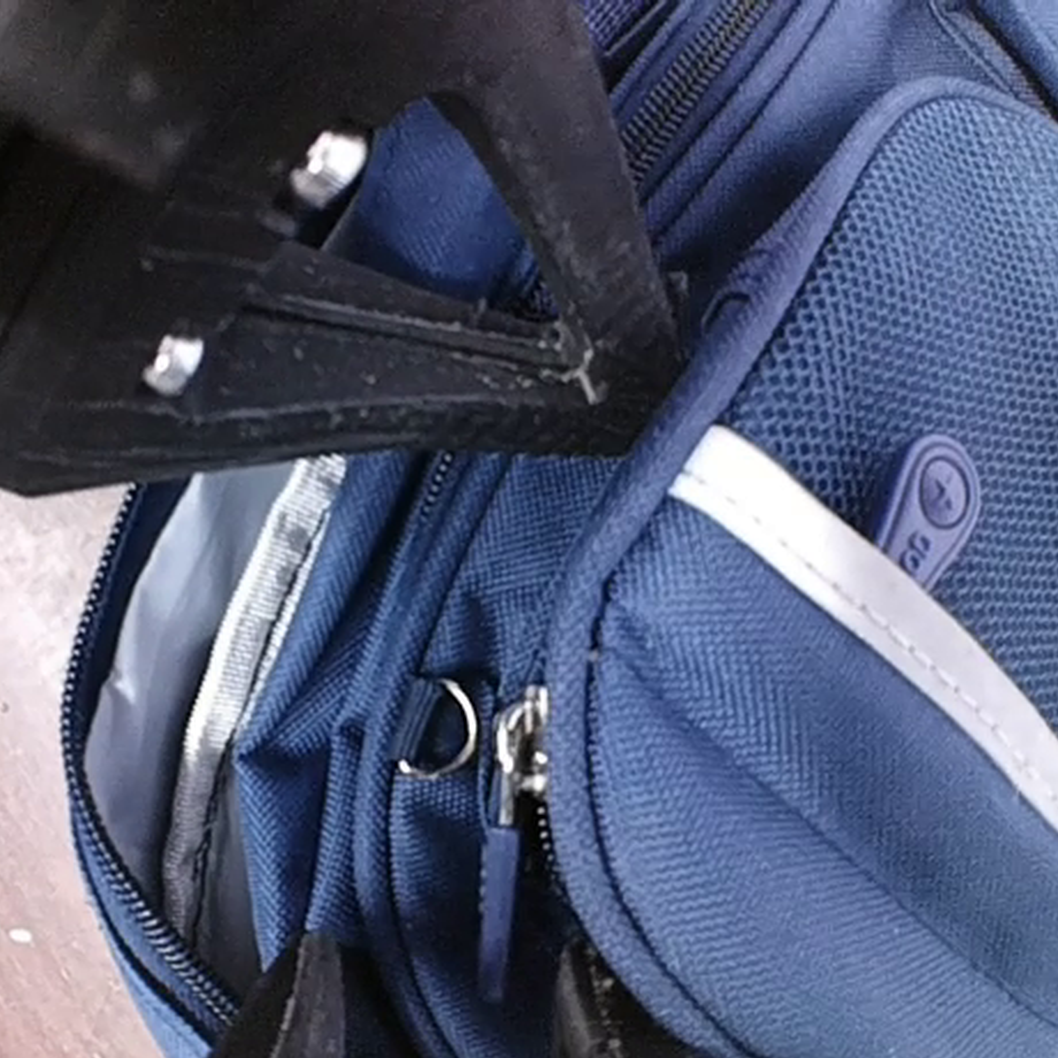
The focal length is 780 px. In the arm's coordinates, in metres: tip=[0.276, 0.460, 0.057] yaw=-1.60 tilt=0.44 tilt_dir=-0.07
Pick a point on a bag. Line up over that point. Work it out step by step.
Bag: at (578, 753)
Spot straight below the gripper: (447, 964)
Offset right in the image ≈ 0.014 m
Offset up in the image ≈ 0.032 m
Image right, in the arm's axes = (cos(yaw), sin(yaw)) = (cos(-1.60), sin(-1.60)) = (-0.029, -1.000)
Image up, in the arm's axes = (-sin(yaw), cos(yaw)) = (1.000, -0.029)
Move = offset right × image right + offset up × image up = 0.014 × (-0.029, -1.000) + 0.032 × (1.000, -0.029) = (0.032, -0.015) m
Target = tip + move = (0.276, 0.460) + (0.032, -0.015) = (0.308, 0.445) m
Distance to move = √(0.032² + (-0.015)²) = 0.035 m
Lined up already (within 0.02 m)? 0.035 ≥ 0.02, so no
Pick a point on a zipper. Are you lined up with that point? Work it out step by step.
Zipper: at (159, 932)
Spot straight below the gripper: (447, 964)
Offset right in the image ≈ -0.038 m
Offset up in the image ≈ 0.003 m
Image right, in the arm's axes = (cos(yaw), sin(yaw)) = (cos(-1.60), sin(-1.60)) = (-0.029, -1.000)
Image up, in the arm's axes = (-sin(yaw), cos(yaw)) = (1.000, -0.029)
Move = offset right × image right + offset up × image up = -0.038 × (-0.029, -1.000) + 0.003 × (1.000, -0.029) = (0.004, 0.038) m
Target = tip + move = (0.276, 0.460) + (0.004, 0.038) = (0.280, 0.498) m
Distance to move = √(0.004² + 0.038²) = 0.038 m
Lined up (within 0.02 m)? 0.038 ≥ 0.02, so no
